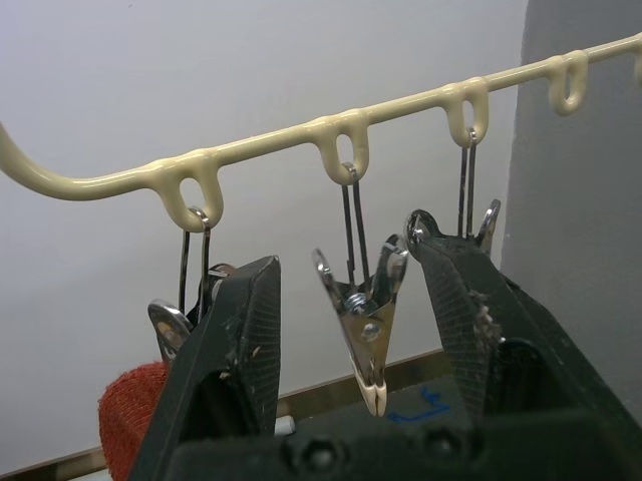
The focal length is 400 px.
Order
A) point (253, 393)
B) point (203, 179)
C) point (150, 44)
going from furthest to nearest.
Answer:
point (150, 44)
point (203, 179)
point (253, 393)

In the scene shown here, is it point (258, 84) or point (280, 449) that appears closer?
point (280, 449)

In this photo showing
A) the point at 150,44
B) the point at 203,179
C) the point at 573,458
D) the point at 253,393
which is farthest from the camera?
the point at 150,44

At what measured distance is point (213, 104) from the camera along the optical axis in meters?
0.61

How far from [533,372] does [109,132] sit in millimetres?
650

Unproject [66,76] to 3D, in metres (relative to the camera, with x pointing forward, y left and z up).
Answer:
(0.544, 0.354, 0.224)

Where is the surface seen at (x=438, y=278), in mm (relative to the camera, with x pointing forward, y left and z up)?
(90, -26, -9)

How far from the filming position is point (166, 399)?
0.204 feet

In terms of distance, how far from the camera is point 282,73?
0.61 m

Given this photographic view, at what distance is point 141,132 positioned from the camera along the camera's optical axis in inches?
23.38

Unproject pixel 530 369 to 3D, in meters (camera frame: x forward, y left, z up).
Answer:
(0.065, -0.034, -0.021)

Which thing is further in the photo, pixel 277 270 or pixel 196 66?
pixel 196 66

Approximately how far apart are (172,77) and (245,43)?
118mm

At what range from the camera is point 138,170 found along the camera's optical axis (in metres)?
0.11

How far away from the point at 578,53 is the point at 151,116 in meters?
0.57

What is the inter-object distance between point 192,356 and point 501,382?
2.05 inches

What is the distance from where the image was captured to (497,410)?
0.07 meters

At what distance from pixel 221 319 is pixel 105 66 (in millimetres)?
612

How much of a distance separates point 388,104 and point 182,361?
0.351ft

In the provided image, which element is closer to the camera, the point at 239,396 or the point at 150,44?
the point at 239,396

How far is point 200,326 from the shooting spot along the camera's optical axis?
0.244 feet

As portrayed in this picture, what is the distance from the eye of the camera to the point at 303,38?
0.60 meters

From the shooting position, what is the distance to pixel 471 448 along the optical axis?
0.05m
